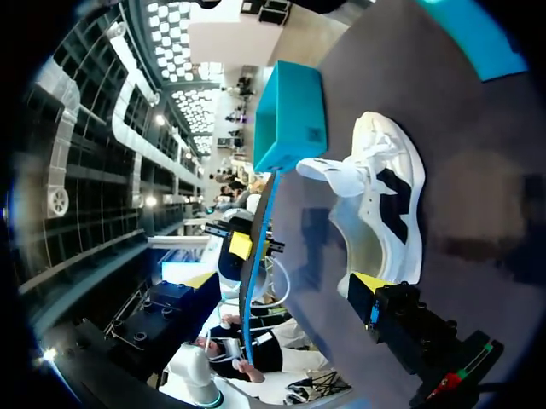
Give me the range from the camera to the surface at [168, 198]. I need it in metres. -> 6.97 m.
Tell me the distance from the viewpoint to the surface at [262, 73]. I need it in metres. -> 5.10 m.
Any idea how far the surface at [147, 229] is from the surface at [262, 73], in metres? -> 7.56 m.
